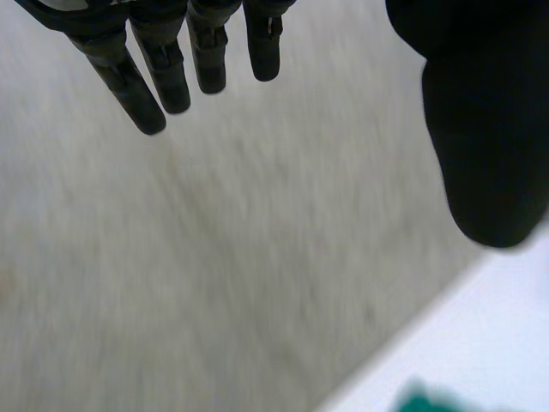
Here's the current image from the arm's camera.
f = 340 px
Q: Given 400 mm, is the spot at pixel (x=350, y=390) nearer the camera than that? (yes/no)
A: no
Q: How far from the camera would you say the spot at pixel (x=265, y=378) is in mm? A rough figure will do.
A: 529 mm
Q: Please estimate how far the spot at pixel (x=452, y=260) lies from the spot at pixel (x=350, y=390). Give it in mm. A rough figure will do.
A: 360 mm
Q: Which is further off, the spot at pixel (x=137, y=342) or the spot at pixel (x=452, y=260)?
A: the spot at pixel (x=452, y=260)
